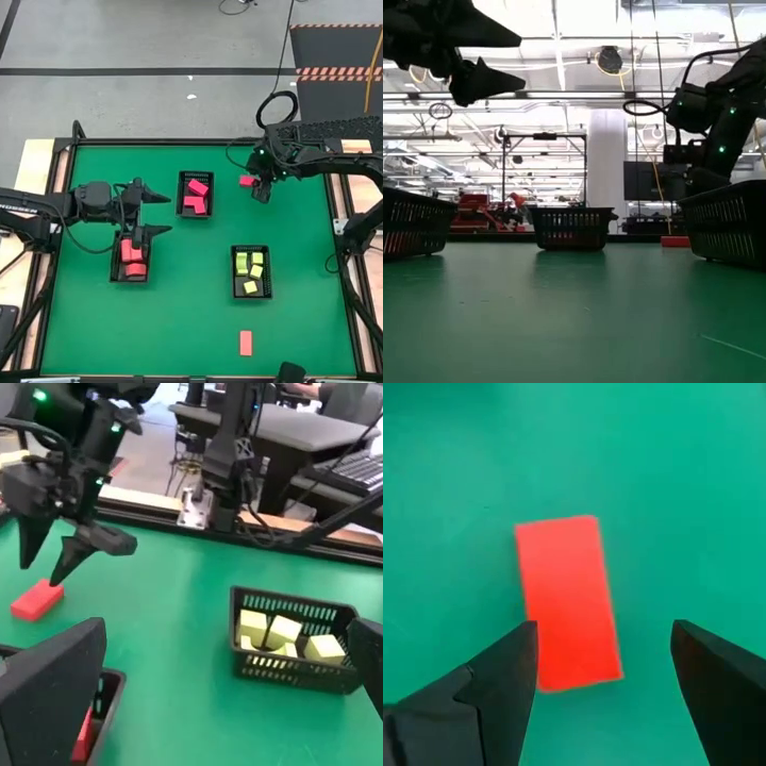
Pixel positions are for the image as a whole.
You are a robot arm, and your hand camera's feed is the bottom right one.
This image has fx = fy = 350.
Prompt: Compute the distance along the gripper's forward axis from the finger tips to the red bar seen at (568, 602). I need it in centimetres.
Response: about 1.1 centimetres

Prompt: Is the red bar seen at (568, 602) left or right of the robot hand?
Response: left

